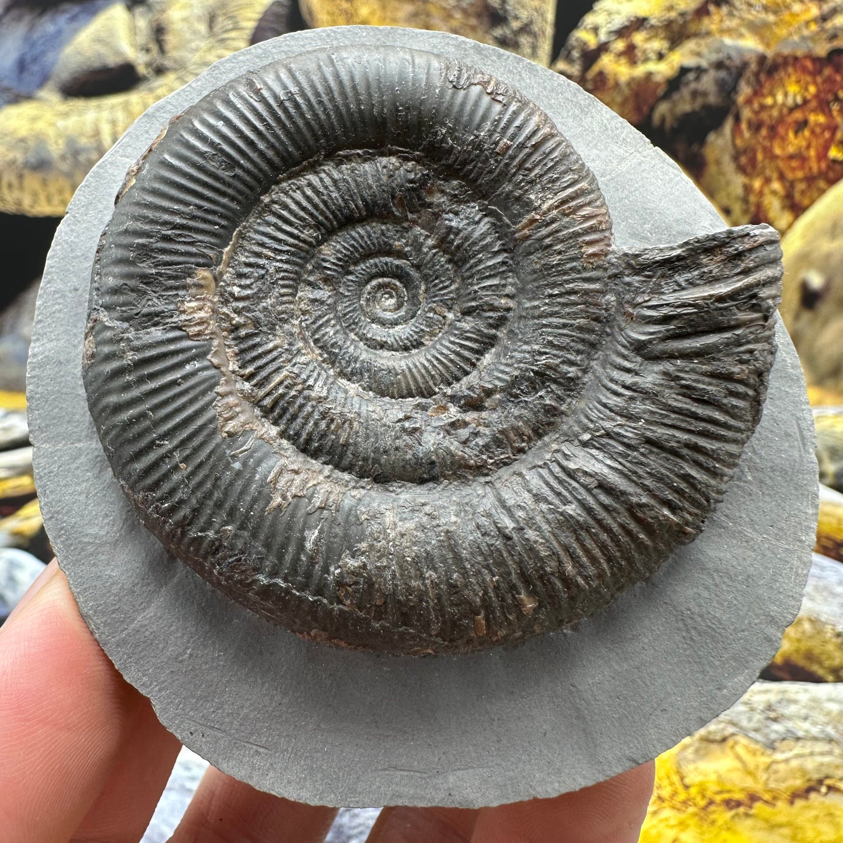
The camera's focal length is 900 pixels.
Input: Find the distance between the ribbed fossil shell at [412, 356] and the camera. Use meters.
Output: approximately 0.099 meters
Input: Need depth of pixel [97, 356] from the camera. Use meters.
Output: approximately 0.100 meters
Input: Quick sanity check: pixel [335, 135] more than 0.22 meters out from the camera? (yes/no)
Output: no
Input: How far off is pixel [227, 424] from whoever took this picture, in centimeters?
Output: approximately 9.6 centimeters
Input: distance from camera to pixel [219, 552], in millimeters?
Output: approximately 97 millimeters
